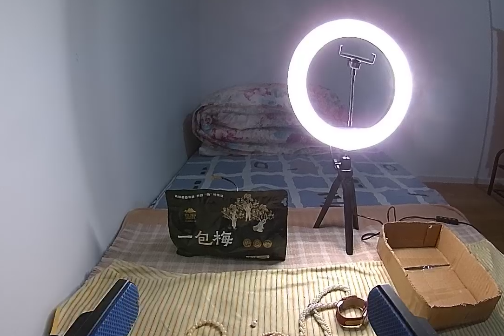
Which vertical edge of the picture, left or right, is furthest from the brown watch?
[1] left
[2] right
[1] left
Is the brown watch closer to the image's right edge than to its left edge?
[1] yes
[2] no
[1] yes
